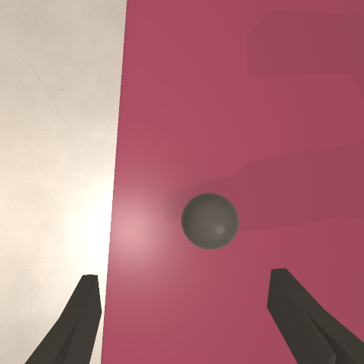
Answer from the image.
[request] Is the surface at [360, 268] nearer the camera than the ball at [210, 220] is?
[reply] no
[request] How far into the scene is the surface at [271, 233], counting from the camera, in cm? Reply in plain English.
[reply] Seen from the camera, the surface at [271, 233] lies at a depth of 23.7 cm.
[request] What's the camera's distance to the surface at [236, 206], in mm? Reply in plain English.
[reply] The distance between the lens and the surface at [236, 206] is 218 mm.
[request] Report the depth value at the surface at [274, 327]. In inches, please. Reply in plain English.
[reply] The camera is separated from the surface at [274, 327] by 10.0 in.
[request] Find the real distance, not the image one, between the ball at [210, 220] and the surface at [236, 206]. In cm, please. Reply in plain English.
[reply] The straight-line distance between the ball at [210, 220] and the surface at [236, 206] is 5.8 cm.
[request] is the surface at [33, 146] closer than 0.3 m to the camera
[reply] yes
